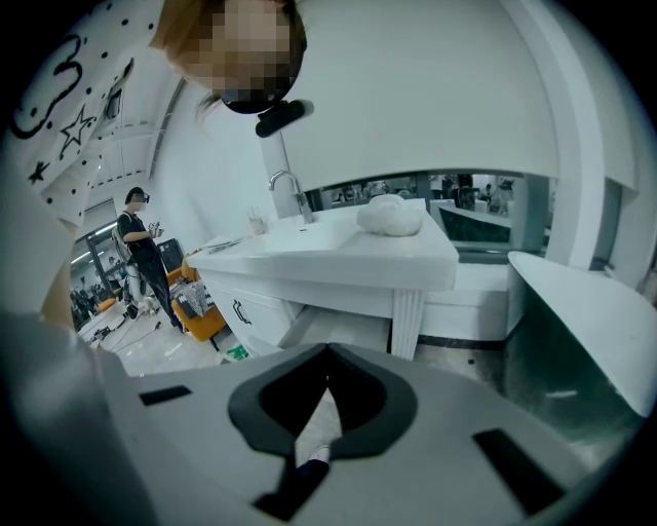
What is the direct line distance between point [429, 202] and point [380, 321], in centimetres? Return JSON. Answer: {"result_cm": 64.4}
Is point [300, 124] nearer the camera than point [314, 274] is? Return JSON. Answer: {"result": false}
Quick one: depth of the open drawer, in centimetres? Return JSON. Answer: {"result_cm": 43.6}
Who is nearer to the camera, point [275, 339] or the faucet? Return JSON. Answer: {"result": "point [275, 339]"}
